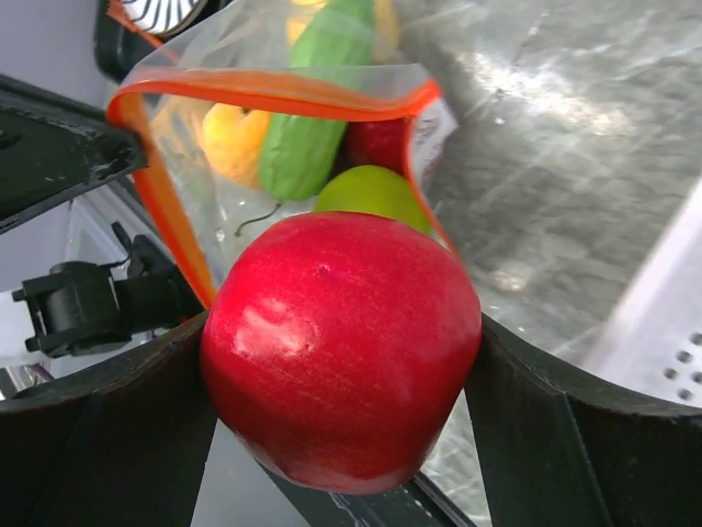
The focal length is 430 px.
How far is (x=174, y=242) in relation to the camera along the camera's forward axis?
175mm

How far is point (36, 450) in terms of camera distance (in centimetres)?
5.8

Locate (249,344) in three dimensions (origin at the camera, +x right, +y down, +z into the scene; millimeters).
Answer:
(-24, 18, 95)

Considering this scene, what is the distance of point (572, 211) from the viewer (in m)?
0.259

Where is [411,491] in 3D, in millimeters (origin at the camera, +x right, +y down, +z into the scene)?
(43, 187, 349)

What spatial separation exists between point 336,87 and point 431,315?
0.279 ft

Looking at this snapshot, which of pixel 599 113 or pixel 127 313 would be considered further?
pixel 127 313

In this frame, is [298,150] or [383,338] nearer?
[383,338]

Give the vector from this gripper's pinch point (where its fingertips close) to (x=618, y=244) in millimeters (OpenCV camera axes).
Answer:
(155, -28, 98)

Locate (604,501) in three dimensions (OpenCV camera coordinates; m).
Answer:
(0.035, 0.035, 0.061)

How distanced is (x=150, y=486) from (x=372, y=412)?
0.159ft

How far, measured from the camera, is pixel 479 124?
0.287 m

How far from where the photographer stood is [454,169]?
30.0 centimetres

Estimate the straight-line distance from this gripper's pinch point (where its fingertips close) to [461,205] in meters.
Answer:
0.178

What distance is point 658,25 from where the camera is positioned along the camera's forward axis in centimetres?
22.6

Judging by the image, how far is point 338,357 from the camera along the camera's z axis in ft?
0.297

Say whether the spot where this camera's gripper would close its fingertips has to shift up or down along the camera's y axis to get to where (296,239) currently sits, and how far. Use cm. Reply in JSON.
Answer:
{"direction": "up", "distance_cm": 2.4}

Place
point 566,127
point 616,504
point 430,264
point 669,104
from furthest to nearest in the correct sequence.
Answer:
point 566,127 → point 669,104 → point 430,264 → point 616,504

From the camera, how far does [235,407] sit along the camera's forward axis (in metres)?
0.098

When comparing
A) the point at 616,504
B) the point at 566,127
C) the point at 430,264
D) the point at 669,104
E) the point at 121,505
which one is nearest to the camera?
the point at 616,504

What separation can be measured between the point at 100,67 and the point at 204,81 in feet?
1.681

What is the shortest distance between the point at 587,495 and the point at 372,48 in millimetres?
257

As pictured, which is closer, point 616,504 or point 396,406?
point 616,504

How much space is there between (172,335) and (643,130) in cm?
25.5

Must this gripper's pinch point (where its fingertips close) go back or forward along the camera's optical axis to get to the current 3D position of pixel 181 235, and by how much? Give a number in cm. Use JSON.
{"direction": "forward", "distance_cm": 2.6}

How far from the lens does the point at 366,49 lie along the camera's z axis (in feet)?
0.844
